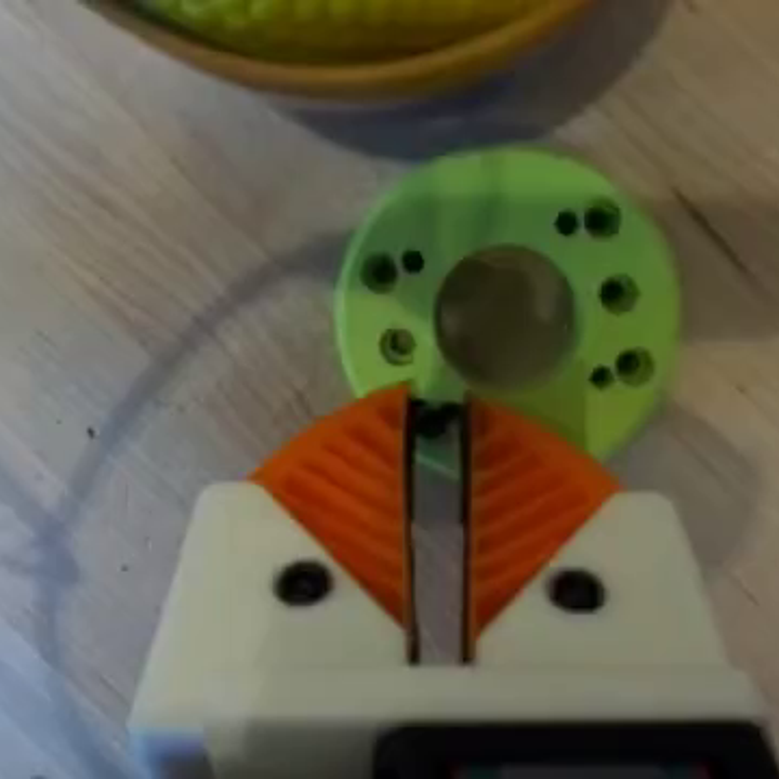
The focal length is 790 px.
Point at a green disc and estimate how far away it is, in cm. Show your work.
Position in the image: (509, 293)
Edges: (352, 246), (676, 332)
Span in the image = √((676 - 352)² + (332 - 246)²) = 335 px
Actual span ≈ 8.5 cm
Depth = focal length × actual span / span in the image = 790 × 8.5 / 335 = 20.0 cm
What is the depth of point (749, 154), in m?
0.21
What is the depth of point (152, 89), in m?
0.21
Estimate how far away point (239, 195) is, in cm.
21.7
